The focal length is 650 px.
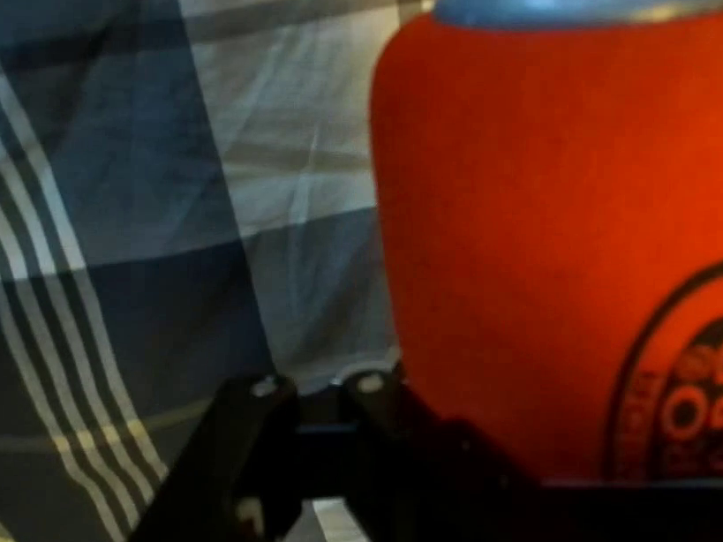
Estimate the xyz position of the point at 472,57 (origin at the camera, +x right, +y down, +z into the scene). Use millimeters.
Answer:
(16, -31, 92)

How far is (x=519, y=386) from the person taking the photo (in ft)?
0.341

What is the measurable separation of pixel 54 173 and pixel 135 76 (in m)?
0.050

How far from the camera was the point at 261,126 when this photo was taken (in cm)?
26.1

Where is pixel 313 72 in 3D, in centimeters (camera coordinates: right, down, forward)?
(-1.8, -7.7, 25.4)

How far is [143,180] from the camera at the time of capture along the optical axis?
26.6 cm

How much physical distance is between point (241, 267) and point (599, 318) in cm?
21.4

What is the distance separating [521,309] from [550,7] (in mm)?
44

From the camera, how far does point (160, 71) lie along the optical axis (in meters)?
0.247

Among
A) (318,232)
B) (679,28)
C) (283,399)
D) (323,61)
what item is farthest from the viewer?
(318,232)

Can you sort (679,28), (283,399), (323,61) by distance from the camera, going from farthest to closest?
(323,61) → (283,399) → (679,28)

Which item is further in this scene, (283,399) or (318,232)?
(318,232)

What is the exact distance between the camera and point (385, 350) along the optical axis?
0.137m

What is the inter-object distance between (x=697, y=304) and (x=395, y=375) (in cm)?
5.9

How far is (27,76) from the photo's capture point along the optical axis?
0.795 ft

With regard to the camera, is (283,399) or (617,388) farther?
(283,399)

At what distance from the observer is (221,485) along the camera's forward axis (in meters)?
0.096

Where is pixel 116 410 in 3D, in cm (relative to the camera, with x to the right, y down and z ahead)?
(-11.3, 6.5, 31.6)

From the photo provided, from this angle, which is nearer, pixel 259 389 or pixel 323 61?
pixel 259 389

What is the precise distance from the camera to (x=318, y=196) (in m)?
0.279

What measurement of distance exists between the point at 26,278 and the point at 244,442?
211 millimetres

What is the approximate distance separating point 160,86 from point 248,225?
0.064 metres

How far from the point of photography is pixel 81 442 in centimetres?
32.3
